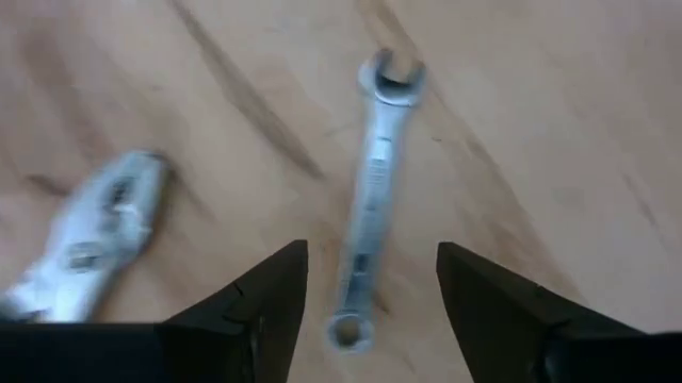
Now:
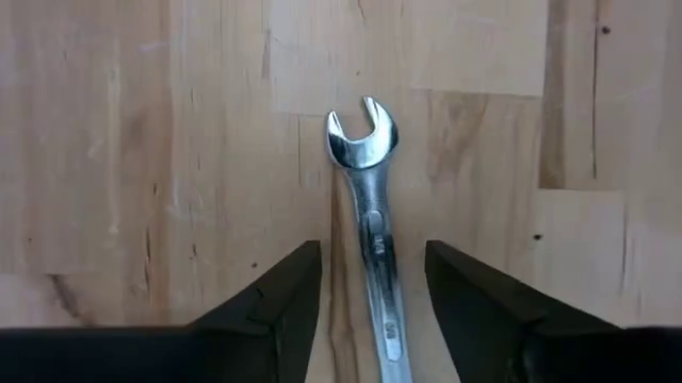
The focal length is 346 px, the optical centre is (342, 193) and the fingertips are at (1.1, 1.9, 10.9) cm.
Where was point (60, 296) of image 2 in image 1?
[46, 189]
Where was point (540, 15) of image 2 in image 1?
out of view
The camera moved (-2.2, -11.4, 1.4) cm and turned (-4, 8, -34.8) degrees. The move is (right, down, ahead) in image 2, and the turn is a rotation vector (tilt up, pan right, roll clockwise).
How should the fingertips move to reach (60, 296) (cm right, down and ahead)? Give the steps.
Same point in image 1: (46, 189)
Lens distortion: small
With the camera's turn undone = (46, 189) rotated by (4, -8, 34.8) degrees = (20, -48)
Disparity in y = -48 - 296 = -344 px
Pixels from centre = -48 - 193 = -241 px
Depth = (focal length * move down - pixels from centre * move ahead) / disparity = (346 * (-11.4) - (-241) * 1.4) / (-344) = (-3944.4 - (-337.4)) / (-344) = -3607 / (-344) = 10.5 cm
Right of the camera ~ -8.7 cm
Down from the camera ~ 3.2 cm
From the fingertips = (right, down, depth) - fingertips = (-8.7, 3.2, 10.5) - (1.1, 1.9, 10.9) = (-9.8, 1.3, -0.4) cm
Between the fingers? no
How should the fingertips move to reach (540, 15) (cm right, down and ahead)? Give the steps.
Same point in image 1: out of view, so can't triangulate
Estimated depth ~ 11.2 cm
Right of the camera ~ 6.5 cm
Down from the camera ~ -5.9 cm
From the fingertips = (right, down, depth) - fingertips = (6.5, -5.9, 11.2) - (1.1, 1.9, 10.9) = (5.4, -7.8, 0.3) cm
Between the fingers? no
